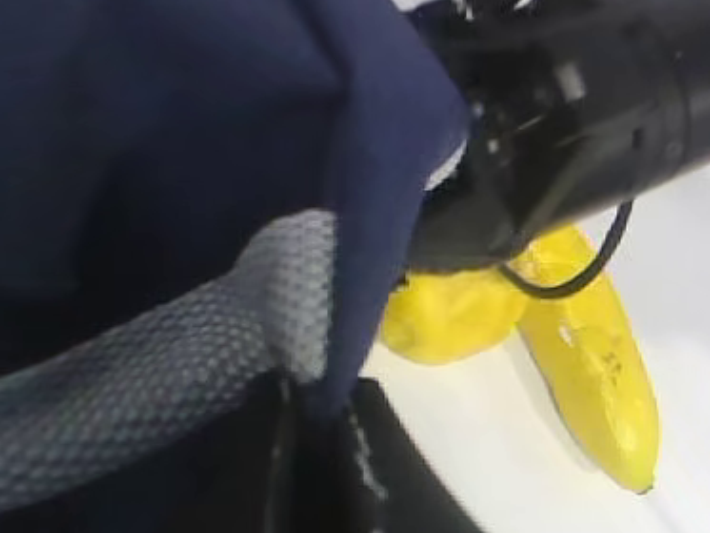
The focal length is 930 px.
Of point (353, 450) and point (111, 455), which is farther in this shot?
point (111, 455)

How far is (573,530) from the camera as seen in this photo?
0.40 m

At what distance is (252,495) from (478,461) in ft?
1.00

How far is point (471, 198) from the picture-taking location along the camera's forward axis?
228mm

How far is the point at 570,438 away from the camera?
40.8cm

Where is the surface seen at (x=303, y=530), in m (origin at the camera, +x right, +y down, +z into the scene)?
(-0.005, 0.027, 0.098)

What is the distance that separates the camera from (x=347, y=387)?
0.12 metres

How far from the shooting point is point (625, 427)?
386 mm

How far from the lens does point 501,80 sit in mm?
222

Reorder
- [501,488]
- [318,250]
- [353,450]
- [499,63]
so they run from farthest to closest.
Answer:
1. [501,488]
2. [499,63]
3. [318,250]
4. [353,450]

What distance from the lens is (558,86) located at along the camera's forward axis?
21.8 cm

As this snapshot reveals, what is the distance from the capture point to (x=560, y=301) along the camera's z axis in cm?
38.4

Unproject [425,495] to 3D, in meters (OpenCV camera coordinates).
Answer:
(0.006, 0.021, 0.090)

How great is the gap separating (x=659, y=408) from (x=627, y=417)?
0.06m

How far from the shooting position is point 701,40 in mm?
233

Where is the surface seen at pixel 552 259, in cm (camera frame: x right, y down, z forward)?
(7.9, -0.3, 38.4)

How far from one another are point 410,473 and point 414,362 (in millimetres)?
273

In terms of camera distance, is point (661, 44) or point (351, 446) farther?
point (661, 44)

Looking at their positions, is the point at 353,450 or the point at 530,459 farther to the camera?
the point at 530,459

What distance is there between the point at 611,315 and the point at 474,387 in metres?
0.06

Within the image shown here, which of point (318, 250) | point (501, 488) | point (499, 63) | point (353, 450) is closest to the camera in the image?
point (353, 450)

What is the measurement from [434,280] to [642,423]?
11.6 centimetres
